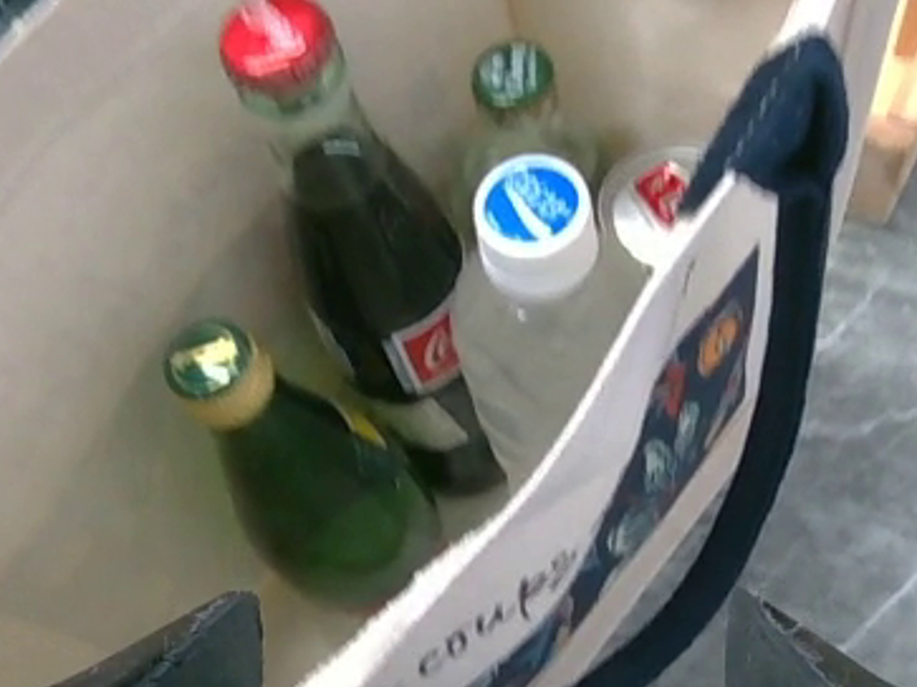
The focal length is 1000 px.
how far is the green Perrier bottle at x=332, y=506 off the gripper centerline, left or right, in m?
=> left 0.060m
In which direction and by how much should the end effector translate sideways to align with the canvas bag at x=6, y=511, in m?
=> left 0.149m
How far ahead of the fingertips is the red-capped cola bottle at x=377, y=241, measured along the gripper's pointing direction, in m?
=> approx. 0.159m
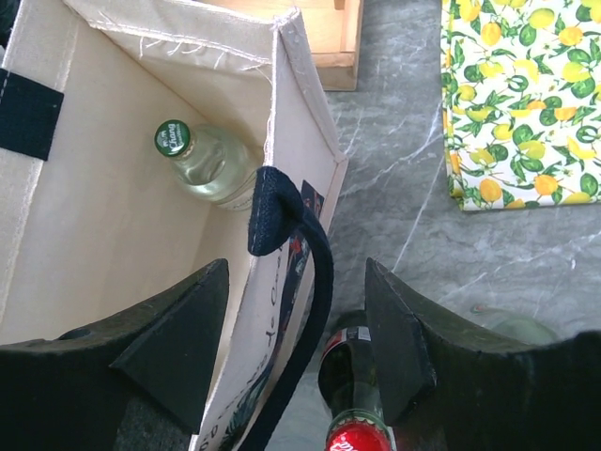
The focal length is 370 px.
how far is the dark strap handle at x=280, y=213 off the gripper centerline, left or right, in m?
=> left 0.005m
In which direction and by how much should the end effector translate sideways to align with the dark cola bottle at x=347, y=380, in m?
=> right 0.028m
How far ahead of the fingertips is the green cap at x=172, y=138, measured along the gripper's pointing direction, in m?
=> approx. 0.128m
